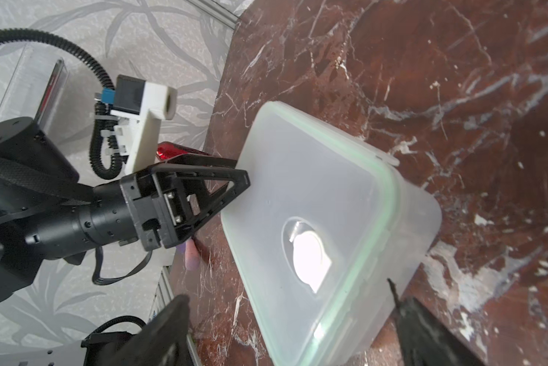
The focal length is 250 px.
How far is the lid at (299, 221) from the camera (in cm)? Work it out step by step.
Physical size: about 14.1 cm
Endpoints: (256, 317), (342, 131)
Size in the image = sqrt((342 - 256)^2 + (317 - 131)^2) = 205 px
Distance = focal length * physical size / size in the image = 250 * 14.1 / 205 = 17.2 cm
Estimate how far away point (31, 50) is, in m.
0.554
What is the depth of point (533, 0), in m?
0.158
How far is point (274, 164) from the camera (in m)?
0.219
